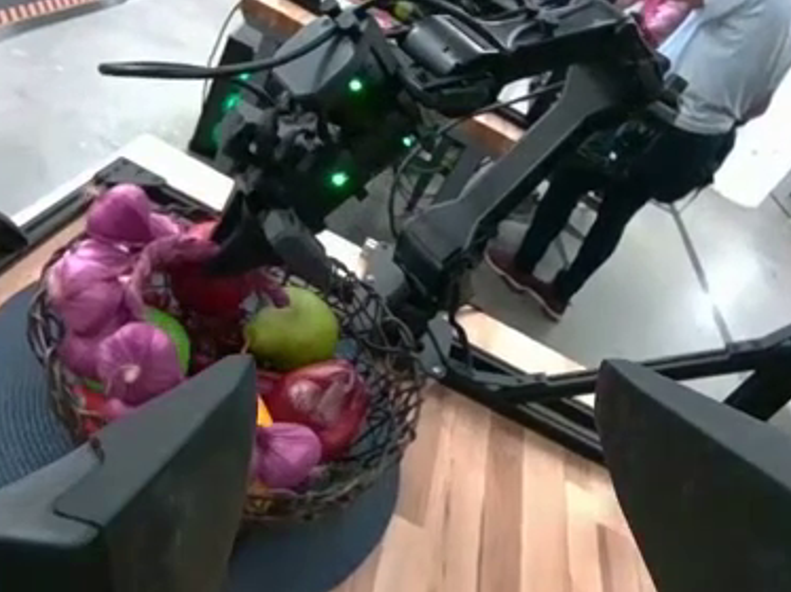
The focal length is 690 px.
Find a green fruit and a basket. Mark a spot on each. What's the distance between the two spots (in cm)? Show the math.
Green fruit: at (297, 330), depth ≈ 58.5 cm
Basket: at (377, 347), depth ≈ 62.8 cm
Gap in the image plane ≈ 7.1 cm
Depth gap = 62.8 - 58.5 = 4.3 cm
Total distance = sqrt(gap in the image plane^2 + depth gap^2) = sqrt(7.1^2 + 4.3^2) = 8.3 cm
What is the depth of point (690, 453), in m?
0.08
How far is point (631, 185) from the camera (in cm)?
239.9
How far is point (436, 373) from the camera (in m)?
0.75
